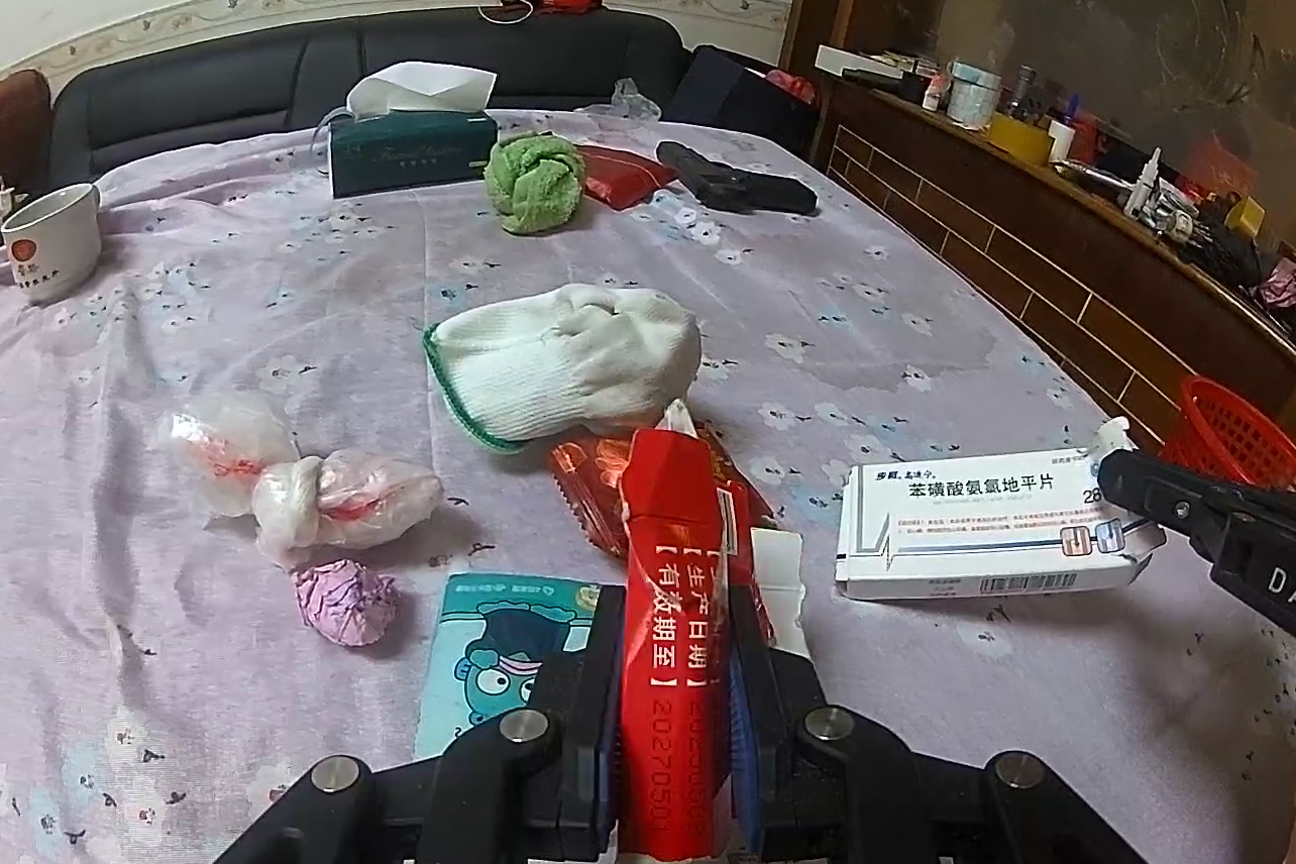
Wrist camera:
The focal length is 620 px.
Suppose the camera were aimed squarely at the white knit glove. Which way, right or left, should it pan to center the pink crumpled wrapper?

left

If a strip of tape covers one side edge of the picture far enough to hide the pink crumpled wrapper but not the white knit glove, which edge is it on: right or left?

left

To fill a windowsill from end to end, which would you need a smaller number of, the pink crumpled wrapper or the white knit glove?

the white knit glove

